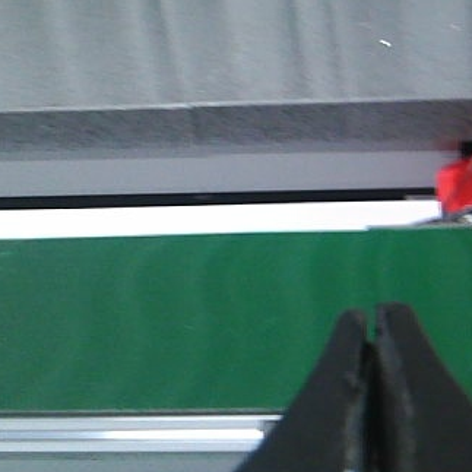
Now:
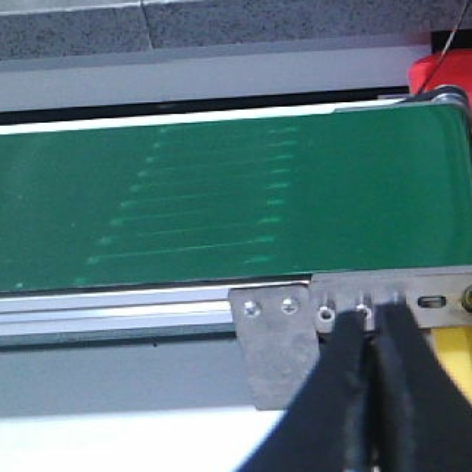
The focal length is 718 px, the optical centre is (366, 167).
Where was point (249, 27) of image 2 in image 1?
[288, 129]
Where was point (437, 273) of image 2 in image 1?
hidden
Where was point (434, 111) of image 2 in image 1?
[461, 235]
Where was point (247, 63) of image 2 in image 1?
[284, 161]
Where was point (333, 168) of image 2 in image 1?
[364, 291]
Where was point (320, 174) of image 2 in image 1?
[351, 296]
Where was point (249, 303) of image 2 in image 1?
hidden
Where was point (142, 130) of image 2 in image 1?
[185, 237]
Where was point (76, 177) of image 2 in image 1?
[123, 285]
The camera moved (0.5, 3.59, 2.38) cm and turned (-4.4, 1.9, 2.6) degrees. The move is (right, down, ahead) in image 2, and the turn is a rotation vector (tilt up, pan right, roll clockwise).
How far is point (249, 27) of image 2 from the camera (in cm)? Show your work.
In image 1: (288, 129)
Lens distortion: small
Corrected for the turn = (288, 129) rotated by (4.4, -1.9, -2.6) degrees = (260, 77)
Disparity in y = 77 - 27 = 50 px
Pixels from centre = 77 - 167 = -90 px
Depth = (focal length * move down - pixels from centre * move ahead) / disparity = (718 * 3.59 - (-90) * 2.38) / 50 = (2577.62 - (-214.2)) / 50 = 2791.82 / 50 = 55.8 cm
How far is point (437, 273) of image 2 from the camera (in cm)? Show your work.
In image 1: hidden, so can't triangulate
Depth: about 28.4 cm
